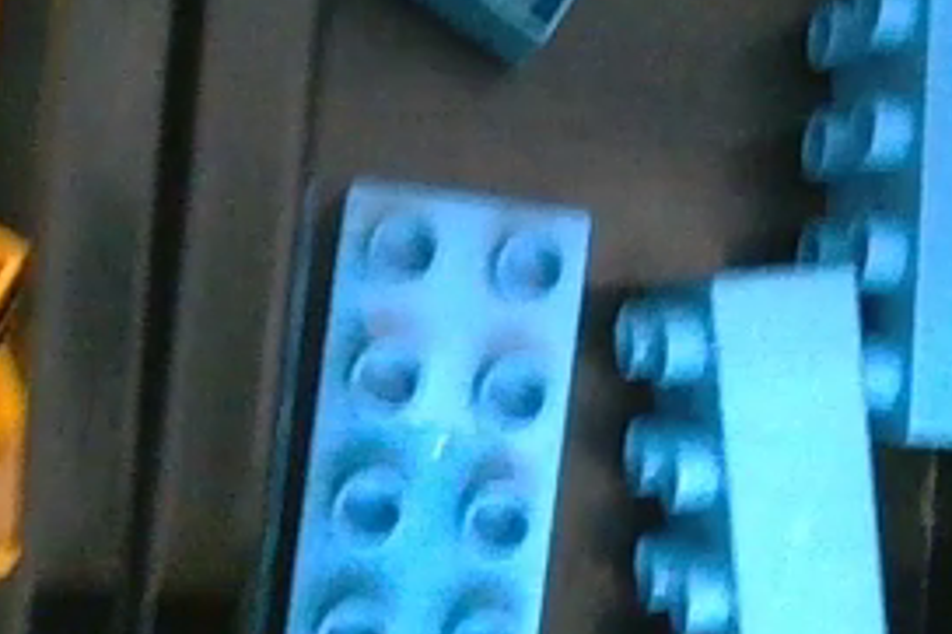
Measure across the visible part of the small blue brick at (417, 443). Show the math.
True size ≈ 3.0 cm
Edges: (314, 429), (556, 462)
Apparent size = √((556 − 314)² + (462 − 429)²) = 244 px
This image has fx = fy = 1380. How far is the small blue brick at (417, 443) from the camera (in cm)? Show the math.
Distance from the camera = focal length × true size ÷ apparent size = 1380 × 3.0 ÷ 244 = 17.0 cm
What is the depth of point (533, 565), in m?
0.172
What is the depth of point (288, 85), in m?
0.114
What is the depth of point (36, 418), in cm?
11.0
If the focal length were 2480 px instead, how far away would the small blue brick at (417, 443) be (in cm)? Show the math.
Distance from the camera = focal length × true size ÷ apparent size = 2480 × 3.0 ÷ 244 = 30.5 cm
